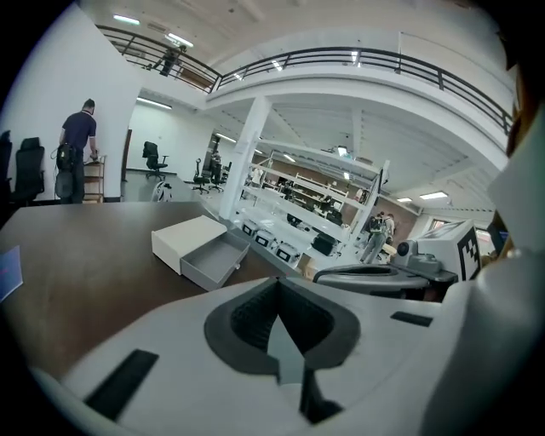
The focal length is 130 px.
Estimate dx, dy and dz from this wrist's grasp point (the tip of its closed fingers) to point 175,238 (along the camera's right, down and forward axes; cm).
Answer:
(-32.4, 1.6, 23.9)

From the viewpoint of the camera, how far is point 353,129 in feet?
6.430

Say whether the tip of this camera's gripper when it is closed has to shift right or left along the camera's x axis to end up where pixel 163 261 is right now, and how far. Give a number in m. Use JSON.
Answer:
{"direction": "left", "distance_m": 0.375}

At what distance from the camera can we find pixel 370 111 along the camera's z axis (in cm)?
140.5

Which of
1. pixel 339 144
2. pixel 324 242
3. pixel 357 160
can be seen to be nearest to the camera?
pixel 357 160

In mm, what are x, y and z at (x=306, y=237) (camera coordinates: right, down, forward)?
(543, 360, 2161)

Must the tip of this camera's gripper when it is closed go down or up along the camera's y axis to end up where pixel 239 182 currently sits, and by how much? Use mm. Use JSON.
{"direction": "up", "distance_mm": 677}

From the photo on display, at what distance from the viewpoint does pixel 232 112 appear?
11.328 feet

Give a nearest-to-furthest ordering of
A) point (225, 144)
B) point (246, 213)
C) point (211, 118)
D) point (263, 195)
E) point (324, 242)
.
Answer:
point (324, 242) < point (263, 195) < point (246, 213) < point (211, 118) < point (225, 144)

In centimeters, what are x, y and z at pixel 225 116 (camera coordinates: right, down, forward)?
(-182.4, -370.3, 385.7)

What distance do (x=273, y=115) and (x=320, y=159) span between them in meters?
2.070

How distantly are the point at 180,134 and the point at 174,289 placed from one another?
569.7 centimetres

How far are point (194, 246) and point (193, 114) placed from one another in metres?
5.861

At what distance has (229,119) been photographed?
13.471 feet

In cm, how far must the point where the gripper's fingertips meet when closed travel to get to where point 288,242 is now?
180.3

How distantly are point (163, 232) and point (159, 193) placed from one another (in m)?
2.378

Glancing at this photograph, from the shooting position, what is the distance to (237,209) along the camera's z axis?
8.190 ft

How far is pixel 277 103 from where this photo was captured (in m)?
2.330

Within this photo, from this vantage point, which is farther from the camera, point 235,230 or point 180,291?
point 235,230

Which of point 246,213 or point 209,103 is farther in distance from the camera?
point 209,103

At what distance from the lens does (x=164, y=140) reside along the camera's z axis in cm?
328.6

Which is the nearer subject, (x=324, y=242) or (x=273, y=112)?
(x=324, y=242)

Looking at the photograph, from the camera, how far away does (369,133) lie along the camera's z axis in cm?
199.6

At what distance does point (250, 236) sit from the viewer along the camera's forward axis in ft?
7.745

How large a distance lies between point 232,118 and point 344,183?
218.18 inches

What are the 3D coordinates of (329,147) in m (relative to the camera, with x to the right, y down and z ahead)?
(1.815, -2.293, 3.798)

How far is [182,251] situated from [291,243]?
5.419 feet
